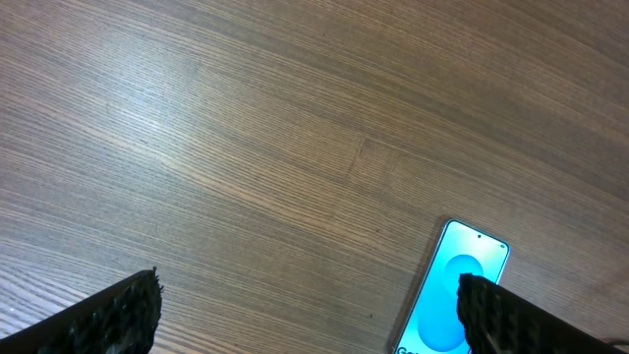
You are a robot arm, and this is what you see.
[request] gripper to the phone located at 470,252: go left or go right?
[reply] Right.
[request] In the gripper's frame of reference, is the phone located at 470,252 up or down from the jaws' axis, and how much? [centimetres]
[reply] Down 12.6 centimetres.
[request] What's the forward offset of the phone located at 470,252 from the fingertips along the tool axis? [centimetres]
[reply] 17.2 centimetres.
